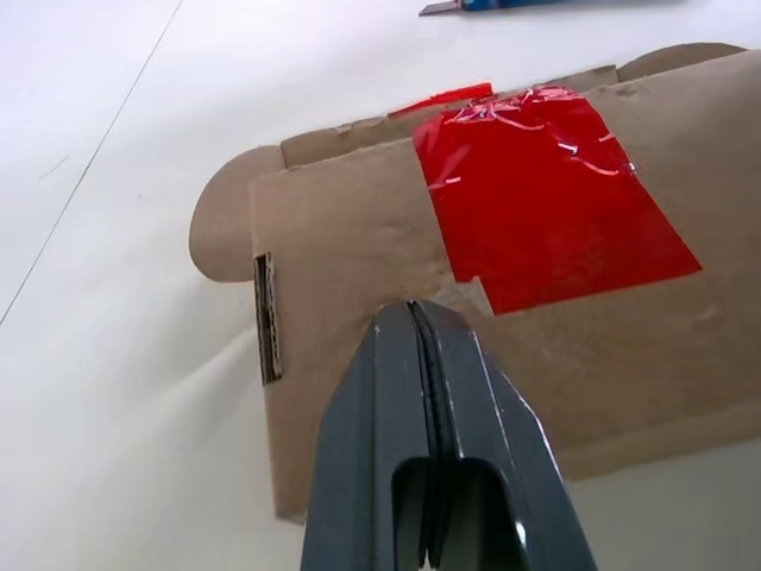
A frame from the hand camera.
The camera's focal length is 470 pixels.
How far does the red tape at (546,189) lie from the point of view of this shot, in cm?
Around 11.6 cm.
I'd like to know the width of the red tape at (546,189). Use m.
Approximately 0.052 m.
